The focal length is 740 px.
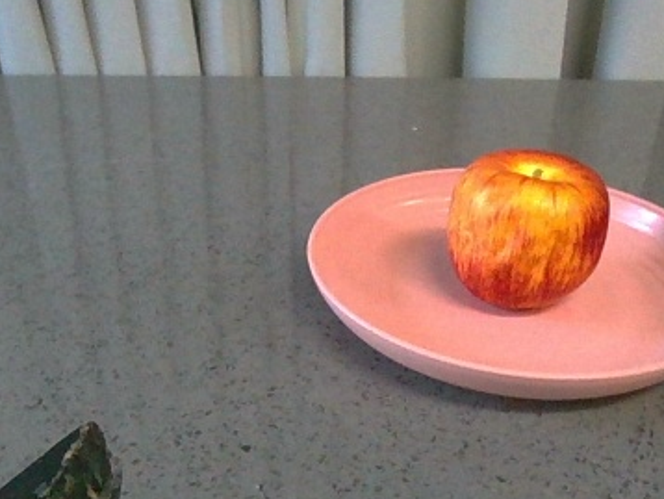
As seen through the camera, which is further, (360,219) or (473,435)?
(360,219)

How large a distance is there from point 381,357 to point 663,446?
114 mm

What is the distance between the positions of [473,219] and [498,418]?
0.277 feet

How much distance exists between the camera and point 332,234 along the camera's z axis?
365 mm

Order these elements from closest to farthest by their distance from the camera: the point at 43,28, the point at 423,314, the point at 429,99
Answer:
the point at 423,314 < the point at 429,99 < the point at 43,28

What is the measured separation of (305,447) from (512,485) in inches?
2.89

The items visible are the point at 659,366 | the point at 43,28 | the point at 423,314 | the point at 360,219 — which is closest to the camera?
the point at 659,366

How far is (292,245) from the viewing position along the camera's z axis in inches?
15.98

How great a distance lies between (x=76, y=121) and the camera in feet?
1.980

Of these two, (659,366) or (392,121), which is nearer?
(659,366)

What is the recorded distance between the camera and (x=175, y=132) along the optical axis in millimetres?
578

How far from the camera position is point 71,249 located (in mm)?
405

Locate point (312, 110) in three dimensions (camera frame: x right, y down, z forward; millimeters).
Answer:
(-16, -117, 631)

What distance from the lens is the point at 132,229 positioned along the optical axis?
1.399 feet

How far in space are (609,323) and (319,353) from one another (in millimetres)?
130

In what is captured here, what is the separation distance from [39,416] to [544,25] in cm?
58.8

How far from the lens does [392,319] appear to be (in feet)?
1.083

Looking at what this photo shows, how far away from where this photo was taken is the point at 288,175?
19.73 inches

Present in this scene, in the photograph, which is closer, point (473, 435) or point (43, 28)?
point (473, 435)

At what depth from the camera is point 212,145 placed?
554 mm

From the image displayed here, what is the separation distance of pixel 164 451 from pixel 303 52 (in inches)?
20.72

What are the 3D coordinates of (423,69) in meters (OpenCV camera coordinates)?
(0.091, -0.178, 0.739)

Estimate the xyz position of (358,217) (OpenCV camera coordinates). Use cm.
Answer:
(1.4, -1.6, 38.9)
